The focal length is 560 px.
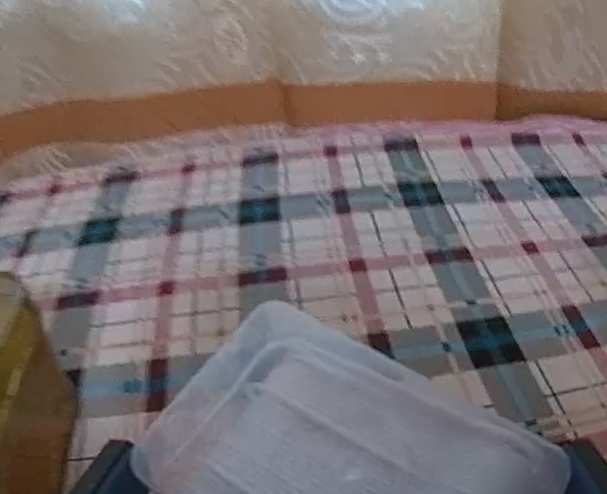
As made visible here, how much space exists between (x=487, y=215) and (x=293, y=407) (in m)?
0.20

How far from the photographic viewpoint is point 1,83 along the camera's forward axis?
12.69 inches

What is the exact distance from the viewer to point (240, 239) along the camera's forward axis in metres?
0.26

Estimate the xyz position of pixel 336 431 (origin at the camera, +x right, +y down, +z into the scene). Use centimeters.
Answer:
(0.6, 3.6, 10.4)

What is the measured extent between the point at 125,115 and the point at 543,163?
0.26m

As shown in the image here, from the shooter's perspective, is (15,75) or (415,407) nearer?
(415,407)

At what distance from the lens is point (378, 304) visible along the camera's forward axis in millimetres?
221

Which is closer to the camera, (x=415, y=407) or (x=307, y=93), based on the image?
(x=415, y=407)

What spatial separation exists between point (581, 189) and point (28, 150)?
0.35m

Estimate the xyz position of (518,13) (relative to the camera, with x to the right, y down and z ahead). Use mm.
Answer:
(138, -157, 324)

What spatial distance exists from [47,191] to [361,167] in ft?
0.62

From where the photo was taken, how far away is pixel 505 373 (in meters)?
0.19

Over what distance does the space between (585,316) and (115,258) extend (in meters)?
0.21

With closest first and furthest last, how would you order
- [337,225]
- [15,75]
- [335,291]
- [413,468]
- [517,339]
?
1. [413,468]
2. [517,339]
3. [335,291]
4. [337,225]
5. [15,75]

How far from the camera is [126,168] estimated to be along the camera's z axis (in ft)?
1.08

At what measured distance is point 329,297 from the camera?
226 millimetres

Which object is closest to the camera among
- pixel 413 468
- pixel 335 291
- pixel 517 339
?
pixel 413 468

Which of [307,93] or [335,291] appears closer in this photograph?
[335,291]

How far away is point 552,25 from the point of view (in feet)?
1.08

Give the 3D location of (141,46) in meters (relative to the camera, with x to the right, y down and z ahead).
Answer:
(-0.099, -0.121, 0.311)

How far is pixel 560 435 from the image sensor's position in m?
0.16

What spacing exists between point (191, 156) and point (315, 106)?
0.280 ft

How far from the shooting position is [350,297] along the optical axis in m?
0.23
